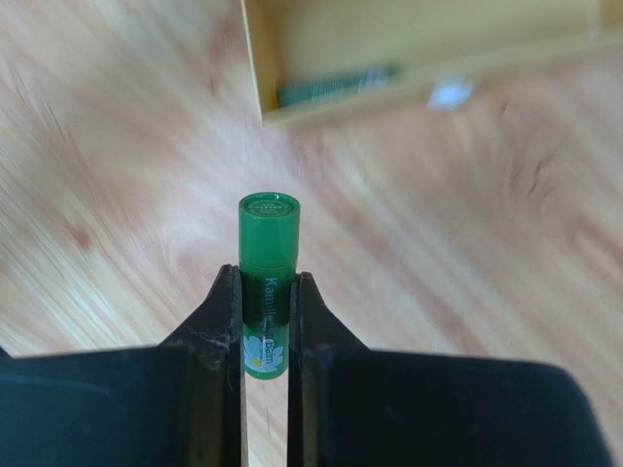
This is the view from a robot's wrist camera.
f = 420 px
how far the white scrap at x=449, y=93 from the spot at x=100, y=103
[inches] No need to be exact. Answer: 9 in
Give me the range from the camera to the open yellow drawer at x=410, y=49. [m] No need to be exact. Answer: 0.25 m
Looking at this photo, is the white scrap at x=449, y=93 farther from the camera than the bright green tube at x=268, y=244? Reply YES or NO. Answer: YES
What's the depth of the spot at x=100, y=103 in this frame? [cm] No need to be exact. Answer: 27 cm
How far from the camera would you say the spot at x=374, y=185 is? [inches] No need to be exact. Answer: 10 in
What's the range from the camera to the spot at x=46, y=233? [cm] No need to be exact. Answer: 28 cm
